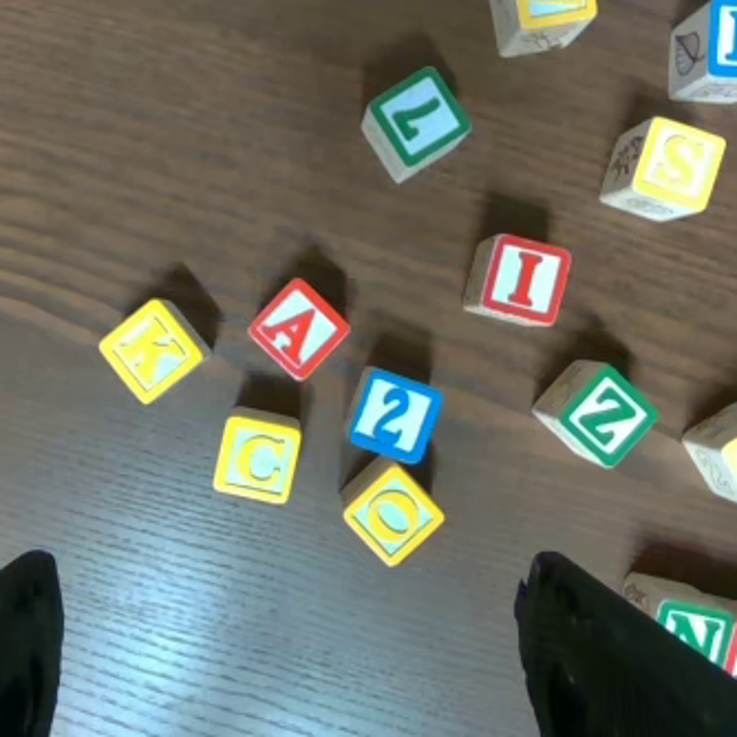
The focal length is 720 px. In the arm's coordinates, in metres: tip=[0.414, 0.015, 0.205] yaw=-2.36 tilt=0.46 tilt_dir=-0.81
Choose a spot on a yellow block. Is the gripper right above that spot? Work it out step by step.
Yellow block: at (259, 457)
Going straight down, the gripper lands at: (277, 431)
Error right in the picture ~ -0.007 m
Error up in the picture ~ -0.010 m
Picture right, in the arm's axes = (cos(yaw), sin(yaw)) = (cos(-2.36), sin(-2.36)) = (-0.710, -0.704)
Picture up, in the arm's axes = (-sin(yaw), cos(yaw)) = (0.704, -0.710)
Move = error right * picture right + error up * picture up = -0.007 * (-0.710, -0.704) + (-0.010) * (0.704, -0.710) = (-0.002, 0.012) m
New position = tip + move = (0.414, 0.015) + (-0.002, 0.012) = (0.412, 0.027) m
Length of the move = sqrt((-0.002)**2 + 0.012**2) = 0.012 m
Lined up (within 0.02 m)? 0.012 < 0.02, so yes
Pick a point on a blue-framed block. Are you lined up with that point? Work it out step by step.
Blue-framed block: at (400, 442)
Going straight down, the gripper lands at: (277, 431)
Error right in the picture ~ 0.047 m
Error up in the picture ~ -0.004 m
Picture right, in the arm's axes = (cos(yaw), sin(yaw)) = (cos(-2.36), sin(-2.36)) = (-0.710, -0.704)
Picture up, in the arm's axes = (-sin(yaw), cos(yaw)) = (0.704, -0.710)
Move = error right * picture right + error up * picture up = 0.047 * (-0.710, -0.704) + (-0.004) * (0.704, -0.710) = (-0.036, -0.030) m
New position = tip + move = (0.414, 0.015) + (-0.036, -0.030) = (0.378, -0.015) m
Length of the move = sqrt((-0.036)**2 + (-0.030)**2) = 0.047 m
Lined up (within 0.02 m)? 0.047 >= 0.02, so no
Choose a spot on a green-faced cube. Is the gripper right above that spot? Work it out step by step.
Green-faced cube: at (415, 126)
Going straight down, the gripper lands at: (277, 431)
Error right in the picture ~ 0.052 m
Error up in the picture ~ 0.116 m
Picture right, in the arm's axes = (cos(yaw), sin(yaw)) = (cos(-2.36), sin(-2.36)) = (-0.710, -0.704)
Picture up, in the arm's axes = (-sin(yaw), cos(yaw)) = (0.704, -0.710)
Move = error right * picture right + error up * picture up = 0.052 * (-0.710, -0.704) + 0.116 * (0.704, -0.710) = (0.045, -0.119) m
New position = tip + move = (0.414, 0.015) + (0.045, -0.119) = (0.459, -0.104) m
Length of the move = sqrt(0.045**2 + (-0.119)**2) = 0.127 m
Lined up (within 0.02 m)? 0.127 >= 0.02, so no
